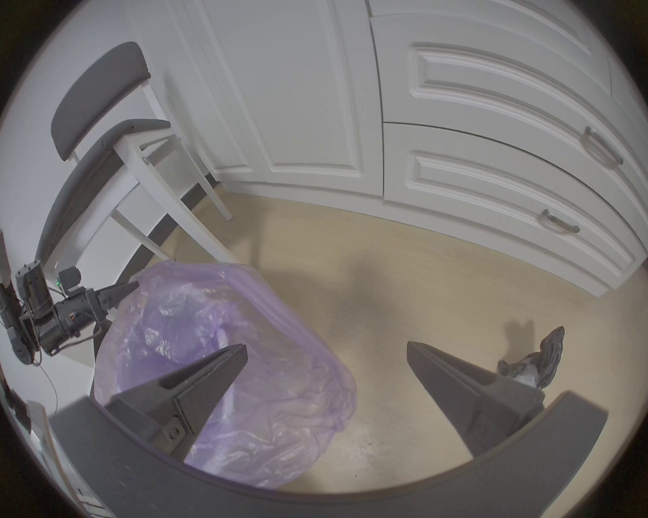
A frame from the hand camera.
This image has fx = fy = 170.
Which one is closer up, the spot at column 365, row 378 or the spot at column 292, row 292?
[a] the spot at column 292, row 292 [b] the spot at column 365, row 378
b
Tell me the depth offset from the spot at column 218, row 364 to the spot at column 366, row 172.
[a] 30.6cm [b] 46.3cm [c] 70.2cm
a
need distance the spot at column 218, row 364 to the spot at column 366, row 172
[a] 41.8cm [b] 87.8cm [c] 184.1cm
a
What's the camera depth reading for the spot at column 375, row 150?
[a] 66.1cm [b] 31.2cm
b
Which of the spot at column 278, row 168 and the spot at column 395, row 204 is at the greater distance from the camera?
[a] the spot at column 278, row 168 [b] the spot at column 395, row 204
a
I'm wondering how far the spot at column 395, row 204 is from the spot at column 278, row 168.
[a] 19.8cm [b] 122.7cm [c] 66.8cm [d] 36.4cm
d
